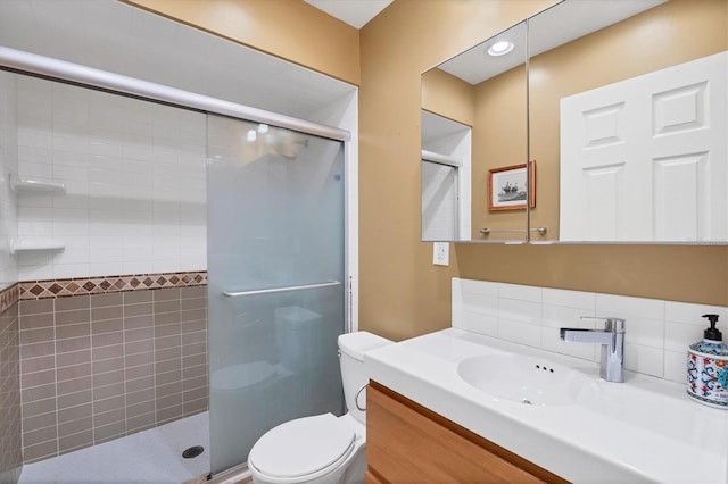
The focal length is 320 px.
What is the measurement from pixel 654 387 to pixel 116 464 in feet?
8.28

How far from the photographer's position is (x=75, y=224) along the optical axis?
194 centimetres

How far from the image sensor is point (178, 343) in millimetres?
2268

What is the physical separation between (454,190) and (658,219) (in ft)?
2.19

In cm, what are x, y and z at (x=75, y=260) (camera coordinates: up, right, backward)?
(-11, -174, -194)

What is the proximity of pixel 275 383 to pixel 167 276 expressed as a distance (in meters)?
1.13

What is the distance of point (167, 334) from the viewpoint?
2.22 m

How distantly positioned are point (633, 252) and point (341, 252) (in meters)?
1.43

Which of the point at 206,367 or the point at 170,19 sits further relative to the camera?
the point at 206,367

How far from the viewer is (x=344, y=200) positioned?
201cm

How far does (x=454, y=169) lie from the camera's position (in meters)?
1.36

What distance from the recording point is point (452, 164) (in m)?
1.37

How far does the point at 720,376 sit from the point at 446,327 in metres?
0.84

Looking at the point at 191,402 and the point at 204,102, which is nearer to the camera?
the point at 204,102

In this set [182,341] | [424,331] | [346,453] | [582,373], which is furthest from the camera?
[182,341]

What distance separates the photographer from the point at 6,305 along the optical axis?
1.49 metres

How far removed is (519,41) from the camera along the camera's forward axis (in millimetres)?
1122

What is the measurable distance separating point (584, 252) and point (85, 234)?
2.59m

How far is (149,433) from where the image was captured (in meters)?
2.11

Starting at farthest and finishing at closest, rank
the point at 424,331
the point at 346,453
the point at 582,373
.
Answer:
the point at 424,331 > the point at 346,453 > the point at 582,373

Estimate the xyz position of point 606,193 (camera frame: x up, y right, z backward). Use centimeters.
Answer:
(14, 71, -94)

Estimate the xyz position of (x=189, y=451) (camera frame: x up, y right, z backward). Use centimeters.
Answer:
(-127, -105, -194)
